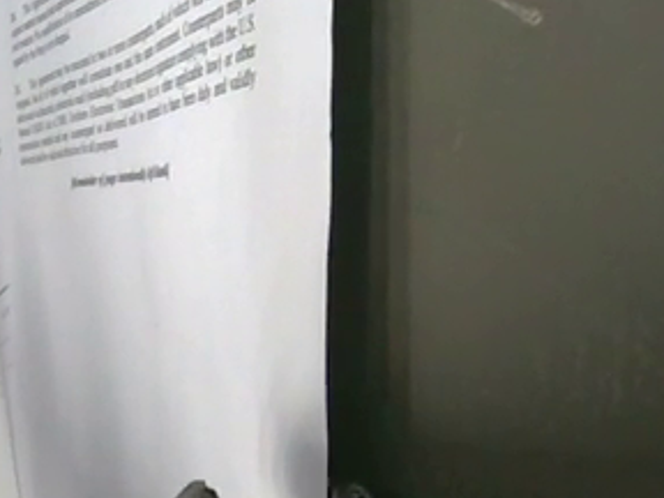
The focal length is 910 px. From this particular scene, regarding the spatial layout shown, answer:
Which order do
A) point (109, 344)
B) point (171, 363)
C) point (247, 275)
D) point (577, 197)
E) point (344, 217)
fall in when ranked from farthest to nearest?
point (109, 344), point (171, 363), point (247, 275), point (344, 217), point (577, 197)

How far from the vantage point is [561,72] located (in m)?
0.110

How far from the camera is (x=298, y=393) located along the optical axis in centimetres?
15.6

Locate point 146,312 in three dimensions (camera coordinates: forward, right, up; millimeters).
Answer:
(212, -44, -15)

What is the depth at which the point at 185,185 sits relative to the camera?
191mm

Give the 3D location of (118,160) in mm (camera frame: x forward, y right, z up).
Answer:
(223, -52, 21)

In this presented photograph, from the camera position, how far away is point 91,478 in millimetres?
254

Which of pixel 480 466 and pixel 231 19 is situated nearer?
pixel 480 466

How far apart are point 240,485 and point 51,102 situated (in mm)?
140

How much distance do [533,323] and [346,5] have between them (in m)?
0.061

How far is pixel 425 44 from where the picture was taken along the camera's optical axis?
130 millimetres

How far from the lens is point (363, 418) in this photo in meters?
0.143

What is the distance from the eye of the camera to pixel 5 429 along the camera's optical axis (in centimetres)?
33.7

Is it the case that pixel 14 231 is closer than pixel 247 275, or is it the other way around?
pixel 247 275

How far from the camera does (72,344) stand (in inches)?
10.26

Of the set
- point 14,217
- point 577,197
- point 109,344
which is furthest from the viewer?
point 14,217

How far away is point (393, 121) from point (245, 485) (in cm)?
7.9

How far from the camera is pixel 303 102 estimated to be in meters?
0.151

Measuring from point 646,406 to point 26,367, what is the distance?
249 millimetres

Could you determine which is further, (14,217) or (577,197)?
(14,217)

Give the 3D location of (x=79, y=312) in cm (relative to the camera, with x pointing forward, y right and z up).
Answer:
(25.3, -7.1, -1.8)
